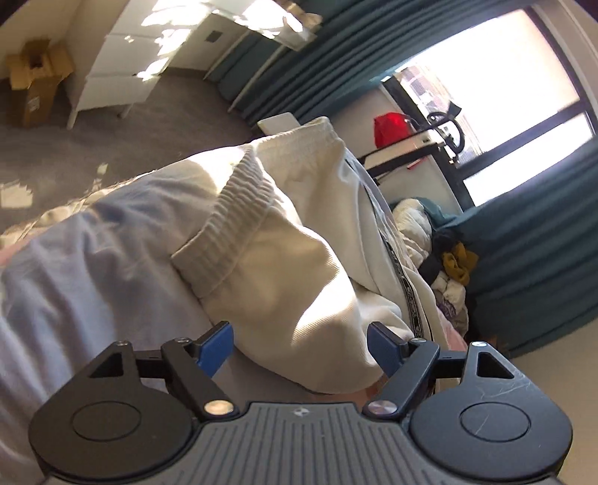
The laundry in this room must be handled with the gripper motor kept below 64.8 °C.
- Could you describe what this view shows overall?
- A sunlit bedroom is seen at a tilt, with a cream garment that has a ribbed hem and a zip lying on a bed with pale bedding. Behind it are a window with dark teal curtains, white drawers and an open cardboard box on the floor. A black gripper with blue-tipped fingers reaches in from the bottom.
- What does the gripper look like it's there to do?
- It seems to be handling the cream garment on the bed, perhaps to fold or pick it up.
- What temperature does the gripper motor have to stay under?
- The motor has to stay below 64.8 °C.
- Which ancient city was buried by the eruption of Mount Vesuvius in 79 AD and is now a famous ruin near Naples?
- Pompeii
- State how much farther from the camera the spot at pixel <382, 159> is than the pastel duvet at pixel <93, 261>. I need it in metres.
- Roughly 0.90 m.
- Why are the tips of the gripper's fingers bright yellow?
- They aren't yellow; they're blue.
